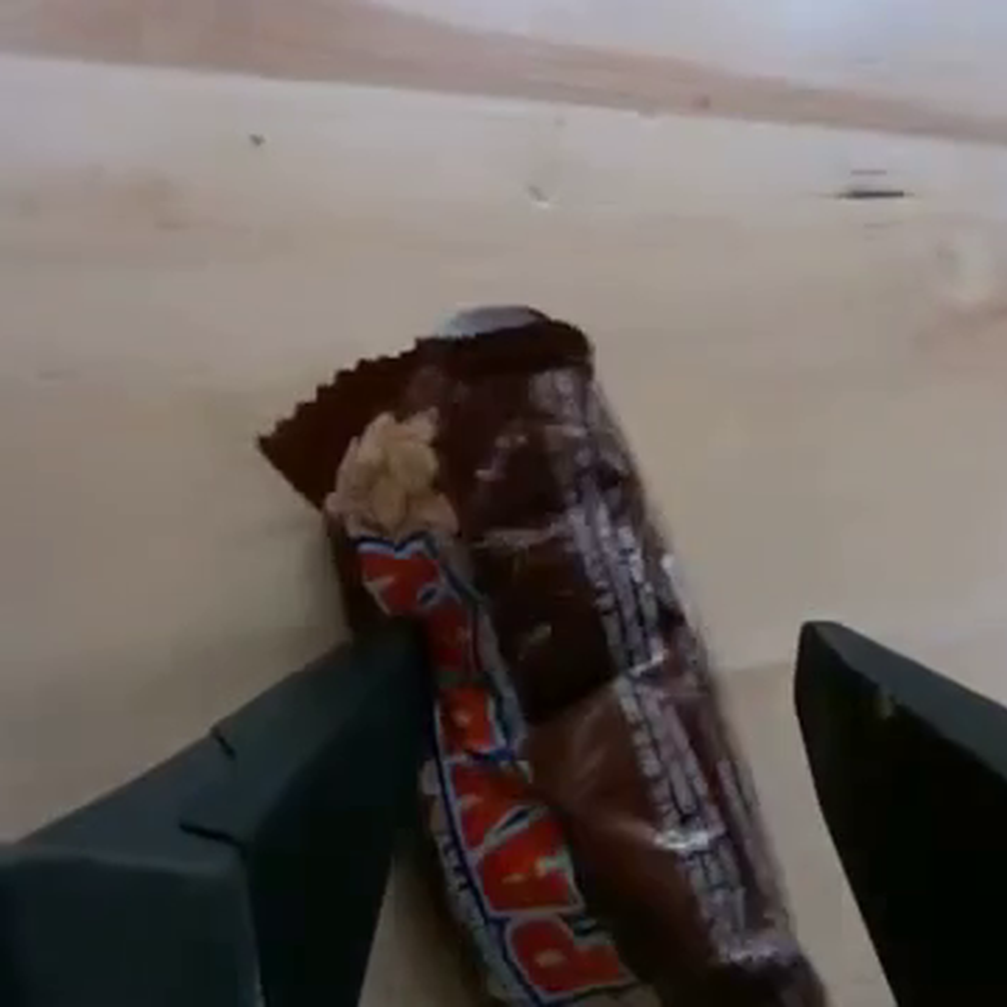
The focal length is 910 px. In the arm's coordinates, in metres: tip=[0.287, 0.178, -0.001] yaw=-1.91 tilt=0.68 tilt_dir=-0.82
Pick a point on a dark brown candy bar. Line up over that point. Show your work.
Dark brown candy bar: pixel (572, 602)
Where the gripper would land: (618, 669)
Error right in the image ≈ -0.012 m
Error up in the image ≈ 0.005 m
Image right, in the arm's axes = (cos(yaw), sin(yaw)) = (cos(-1.91), sin(-1.91)) = (-0.333, -0.943)
Image up, in the arm's axes = (-sin(yaw), cos(yaw)) = (0.943, -0.333)
Move = error right × image right + error up × image up = -0.012 × (-0.333, -0.943) + 0.005 × (0.943, -0.333) = (0.009, 0.010) m
Target = tip + move = (0.287, 0.178) + (0.009, 0.010) = (0.296, 0.188) m
Distance to move = √(0.009² + 0.010²) = 0.013 m
Lined up before the move (within 0.02 m)? 0.013 < 0.02, so yes
